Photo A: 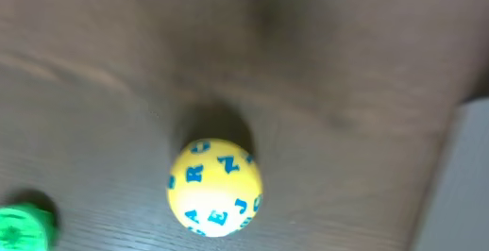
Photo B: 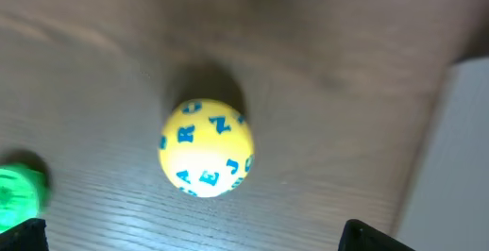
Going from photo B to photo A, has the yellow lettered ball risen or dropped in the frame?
Dropped.
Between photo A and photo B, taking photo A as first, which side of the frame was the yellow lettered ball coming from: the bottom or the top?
The bottom.
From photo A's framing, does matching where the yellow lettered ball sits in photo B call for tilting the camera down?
Yes.
